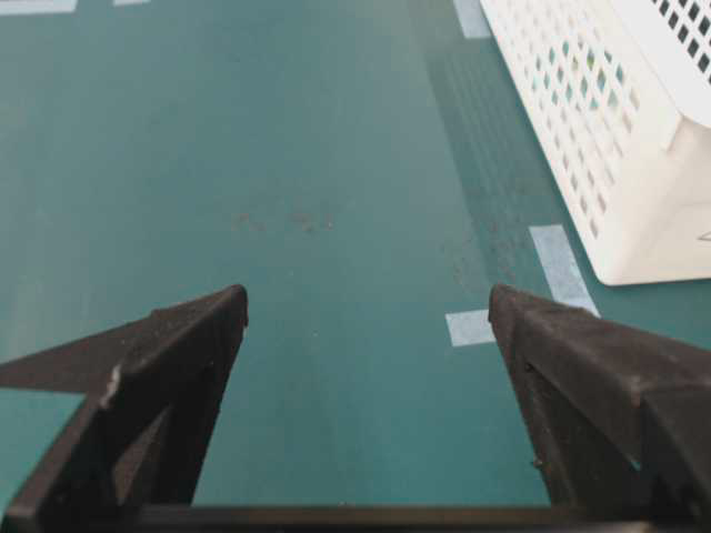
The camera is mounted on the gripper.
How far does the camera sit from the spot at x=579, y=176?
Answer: 35.6 centimeters
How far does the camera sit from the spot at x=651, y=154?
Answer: 28.0 centimeters
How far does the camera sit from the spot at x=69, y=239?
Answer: 35.9 centimeters
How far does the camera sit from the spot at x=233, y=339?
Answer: 14.7 centimeters
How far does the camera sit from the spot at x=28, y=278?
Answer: 34.3 centimeters
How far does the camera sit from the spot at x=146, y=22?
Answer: 48.0 centimeters
